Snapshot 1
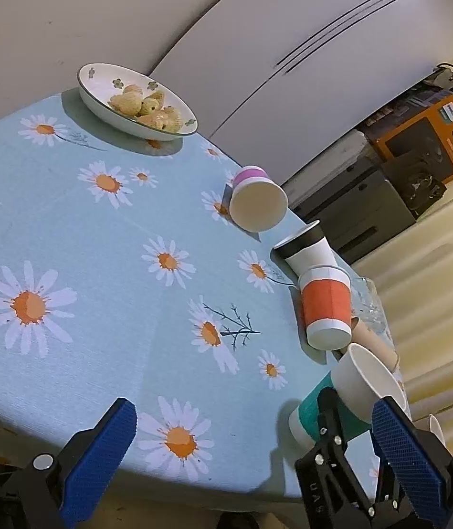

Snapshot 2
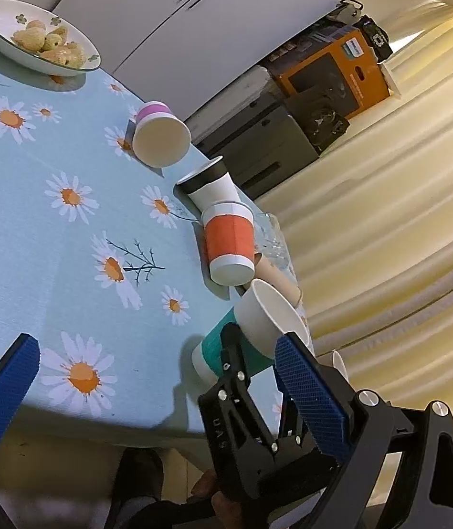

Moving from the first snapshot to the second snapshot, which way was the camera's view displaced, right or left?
right

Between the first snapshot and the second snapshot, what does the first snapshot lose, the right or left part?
right

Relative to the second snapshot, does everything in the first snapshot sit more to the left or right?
right

